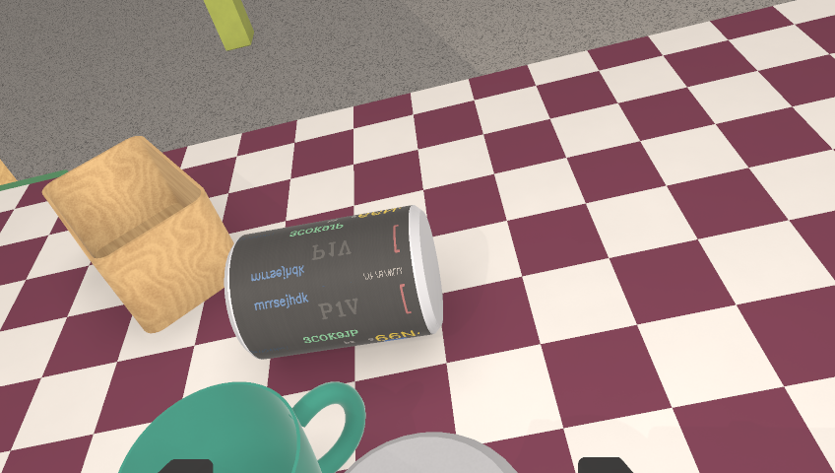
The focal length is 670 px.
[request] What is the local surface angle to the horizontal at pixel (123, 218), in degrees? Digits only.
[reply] 90
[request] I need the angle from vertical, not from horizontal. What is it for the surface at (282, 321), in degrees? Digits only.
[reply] 19
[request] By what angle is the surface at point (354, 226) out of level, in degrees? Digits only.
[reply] 7
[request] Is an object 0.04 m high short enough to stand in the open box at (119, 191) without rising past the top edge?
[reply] yes
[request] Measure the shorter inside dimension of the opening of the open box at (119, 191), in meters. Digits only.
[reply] 0.08
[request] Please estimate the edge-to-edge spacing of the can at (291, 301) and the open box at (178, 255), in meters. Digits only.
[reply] 0.04
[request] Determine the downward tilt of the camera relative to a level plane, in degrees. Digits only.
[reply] 41
